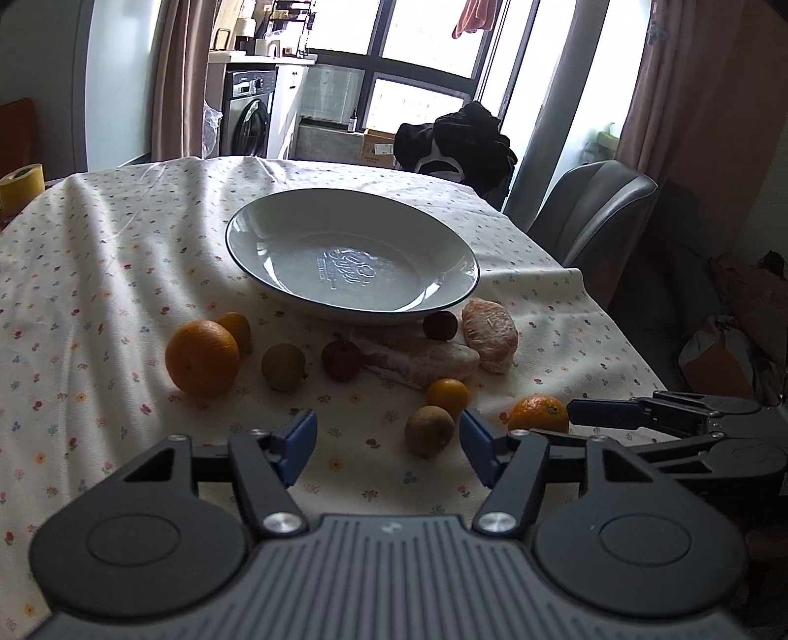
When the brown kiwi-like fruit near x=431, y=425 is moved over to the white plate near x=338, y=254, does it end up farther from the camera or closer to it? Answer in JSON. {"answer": "farther"}
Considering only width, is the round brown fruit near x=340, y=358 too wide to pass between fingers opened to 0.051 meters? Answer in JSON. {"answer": false}
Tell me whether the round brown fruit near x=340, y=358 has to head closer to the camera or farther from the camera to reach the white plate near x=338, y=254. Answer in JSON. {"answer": "farther"}
